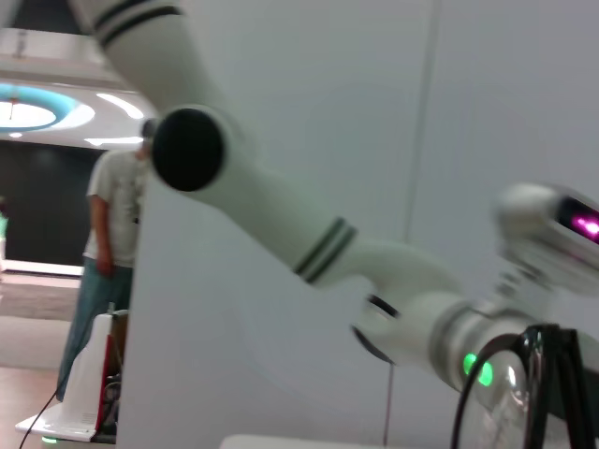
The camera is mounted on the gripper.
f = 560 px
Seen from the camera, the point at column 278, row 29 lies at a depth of 74.5 cm.
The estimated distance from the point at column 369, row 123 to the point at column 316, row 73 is 9.5 cm.
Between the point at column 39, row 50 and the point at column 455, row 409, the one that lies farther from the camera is the point at column 39, row 50.
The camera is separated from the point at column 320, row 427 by 73.6 cm.
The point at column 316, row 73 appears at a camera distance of 74.2 cm.
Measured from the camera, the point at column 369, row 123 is 73.7 cm away.
